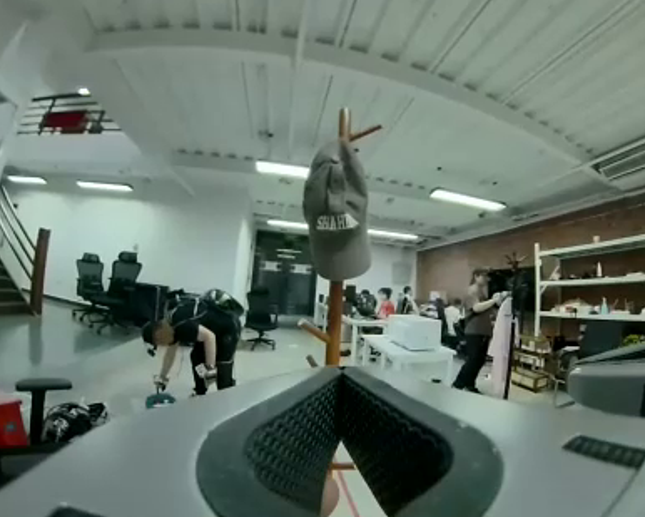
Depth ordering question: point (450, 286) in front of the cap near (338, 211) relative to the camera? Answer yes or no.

no

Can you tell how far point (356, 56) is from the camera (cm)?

142.7 centimetres

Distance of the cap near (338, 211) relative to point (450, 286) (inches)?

185.4 inches

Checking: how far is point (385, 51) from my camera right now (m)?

1.408 metres

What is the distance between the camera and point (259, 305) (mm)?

4391 millimetres

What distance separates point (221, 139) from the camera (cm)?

278.0 centimetres

